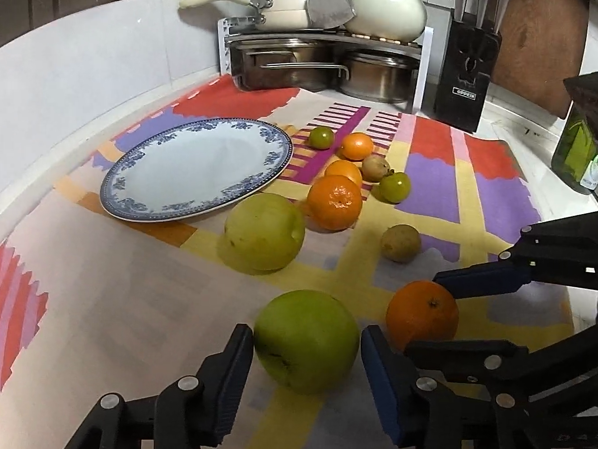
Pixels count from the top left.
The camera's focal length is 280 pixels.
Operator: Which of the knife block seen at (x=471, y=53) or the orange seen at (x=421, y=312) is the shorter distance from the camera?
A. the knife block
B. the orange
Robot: B. the orange
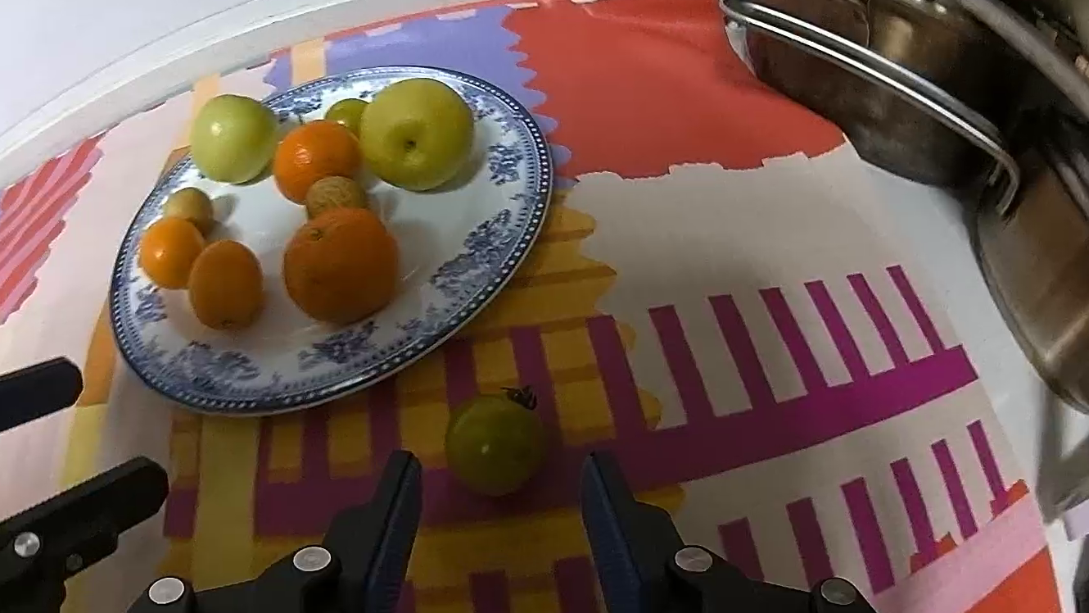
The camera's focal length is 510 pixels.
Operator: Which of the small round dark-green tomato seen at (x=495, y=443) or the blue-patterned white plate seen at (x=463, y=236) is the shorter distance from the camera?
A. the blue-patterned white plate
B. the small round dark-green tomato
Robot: B. the small round dark-green tomato
